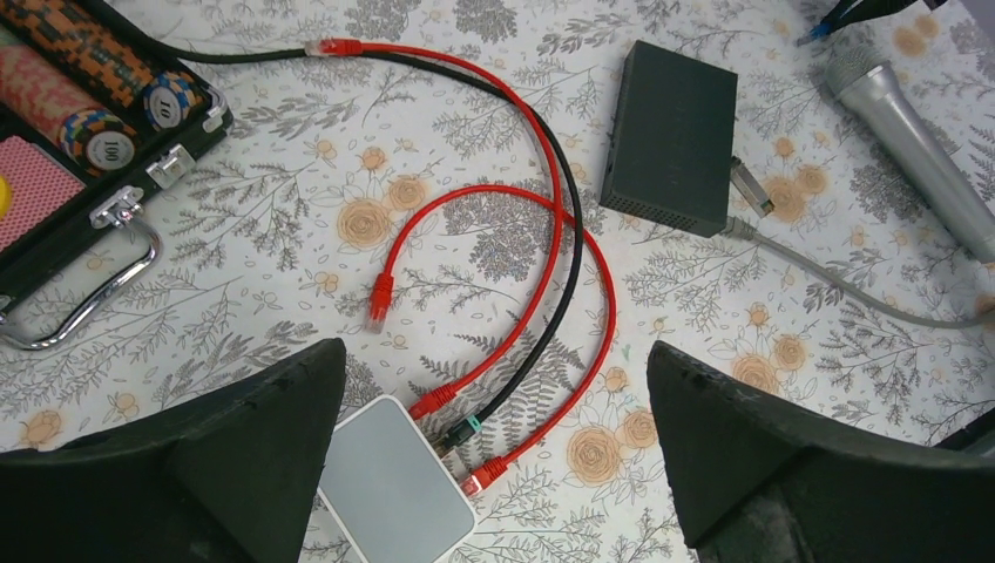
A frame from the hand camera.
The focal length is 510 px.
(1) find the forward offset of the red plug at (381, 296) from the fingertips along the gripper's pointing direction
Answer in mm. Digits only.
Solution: 138
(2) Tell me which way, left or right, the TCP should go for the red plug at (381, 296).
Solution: left
